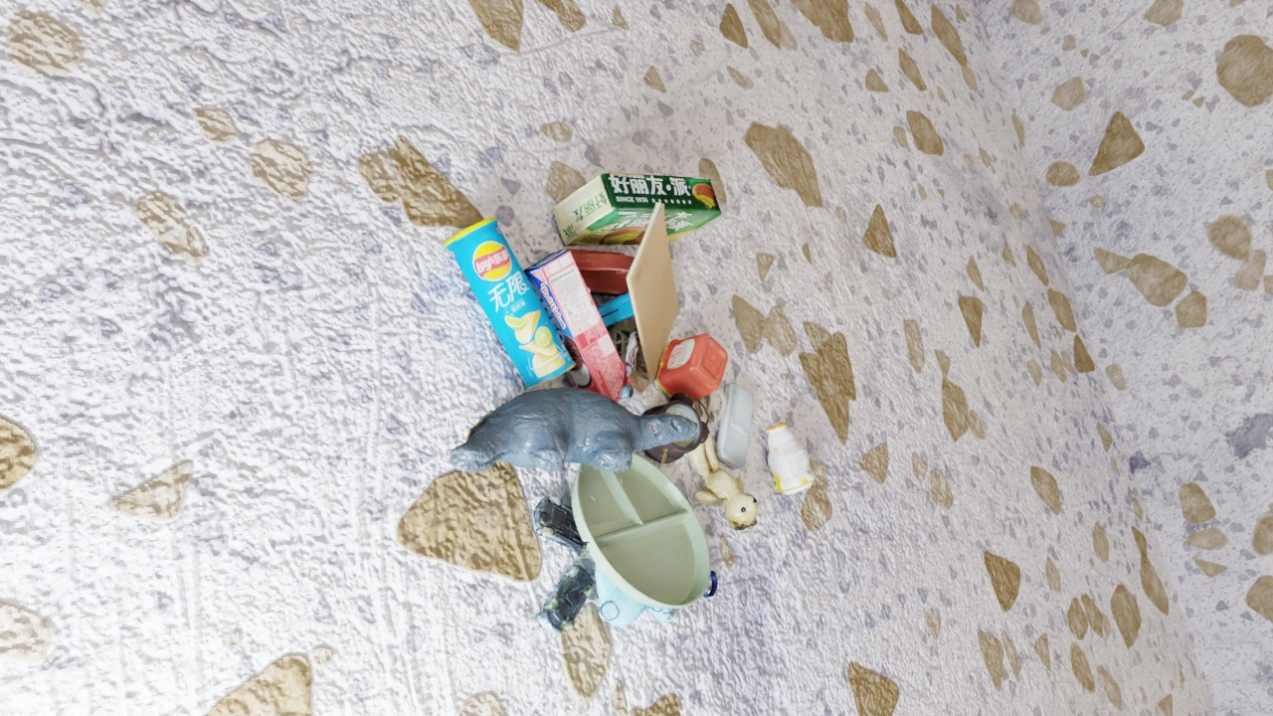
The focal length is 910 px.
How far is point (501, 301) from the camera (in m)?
1.099
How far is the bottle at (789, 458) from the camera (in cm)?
143.5
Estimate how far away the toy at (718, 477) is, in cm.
131.3
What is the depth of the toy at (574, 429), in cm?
109.6
